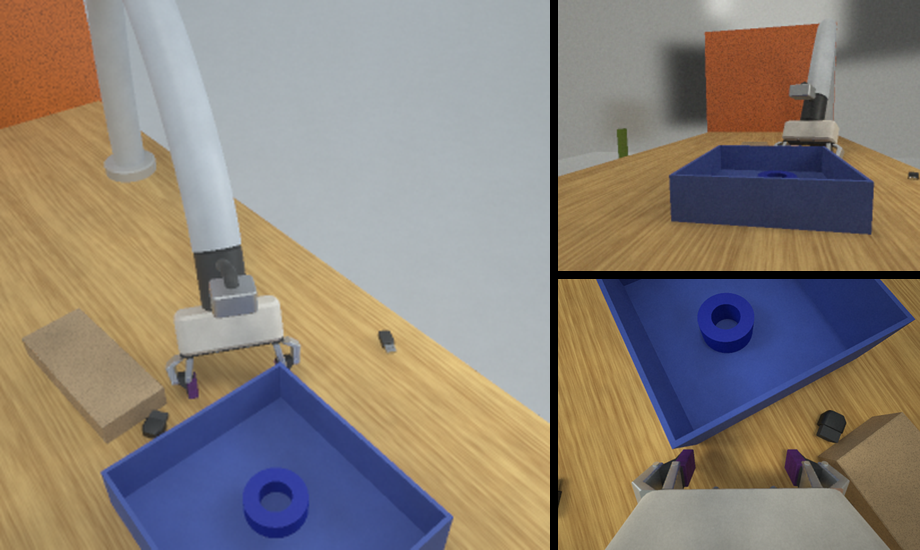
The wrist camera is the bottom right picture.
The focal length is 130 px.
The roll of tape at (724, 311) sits 16.7 centimeters from the gripper's fingertips.
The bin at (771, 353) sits 12.6 centimeters from the gripper's fingertips.
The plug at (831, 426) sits 9.6 centimeters from the gripper's fingertips.
